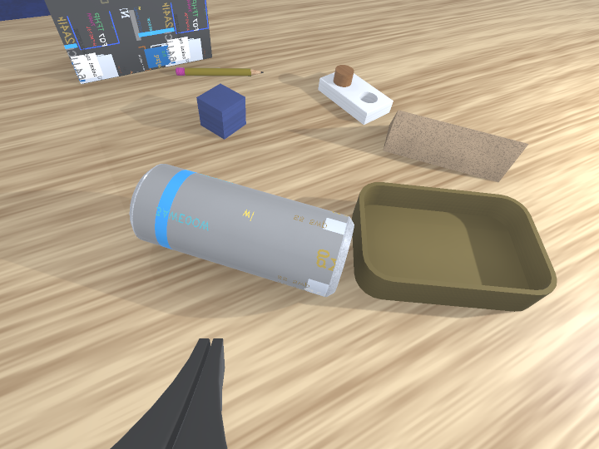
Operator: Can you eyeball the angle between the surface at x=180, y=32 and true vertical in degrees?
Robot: ~0°
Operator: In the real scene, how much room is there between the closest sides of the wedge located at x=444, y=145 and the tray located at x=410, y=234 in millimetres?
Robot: ~45mm
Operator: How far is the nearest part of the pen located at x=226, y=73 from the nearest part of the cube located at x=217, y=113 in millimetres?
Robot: ~57mm
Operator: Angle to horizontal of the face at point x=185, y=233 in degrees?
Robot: ~62°
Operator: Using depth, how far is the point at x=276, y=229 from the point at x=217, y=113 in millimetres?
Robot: ~148mm
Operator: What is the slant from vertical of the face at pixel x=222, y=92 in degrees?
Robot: ~90°
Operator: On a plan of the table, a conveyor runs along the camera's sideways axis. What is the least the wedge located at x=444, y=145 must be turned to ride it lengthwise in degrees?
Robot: ~17°
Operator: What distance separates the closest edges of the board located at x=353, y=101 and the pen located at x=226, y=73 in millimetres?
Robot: ~61mm
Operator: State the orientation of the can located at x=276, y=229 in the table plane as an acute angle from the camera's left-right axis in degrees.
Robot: ~16°
